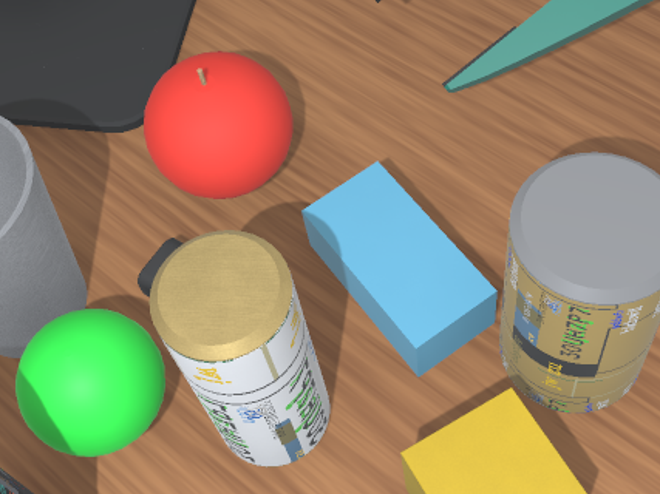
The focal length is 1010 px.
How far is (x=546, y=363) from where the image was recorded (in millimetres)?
424

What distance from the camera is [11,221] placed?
0.414m

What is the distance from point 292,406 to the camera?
1.363 feet

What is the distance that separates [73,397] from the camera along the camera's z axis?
0.430 metres

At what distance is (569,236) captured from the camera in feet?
1.224

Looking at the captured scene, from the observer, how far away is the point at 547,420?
466mm
